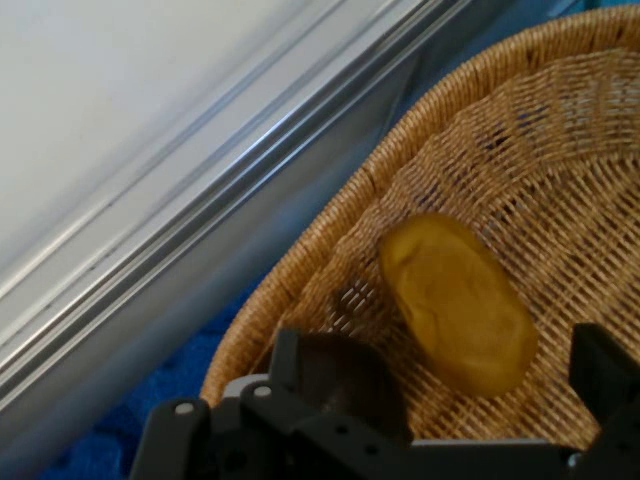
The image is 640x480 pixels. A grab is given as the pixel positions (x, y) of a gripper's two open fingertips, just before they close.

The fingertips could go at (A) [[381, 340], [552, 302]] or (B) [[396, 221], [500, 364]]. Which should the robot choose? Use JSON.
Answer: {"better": "A", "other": "finger_hits_object"}

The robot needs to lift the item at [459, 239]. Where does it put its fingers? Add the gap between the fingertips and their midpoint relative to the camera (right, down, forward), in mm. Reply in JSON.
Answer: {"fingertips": [[390, 341], [524, 270]], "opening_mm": 74, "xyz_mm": [67, 33, 299]}

